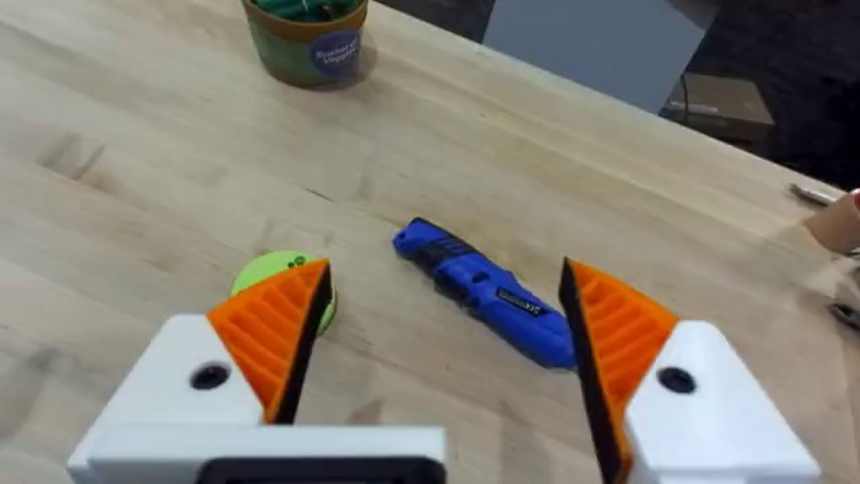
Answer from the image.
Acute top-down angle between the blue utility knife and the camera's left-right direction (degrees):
40
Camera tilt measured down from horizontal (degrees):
62
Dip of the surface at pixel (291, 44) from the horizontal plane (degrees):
88
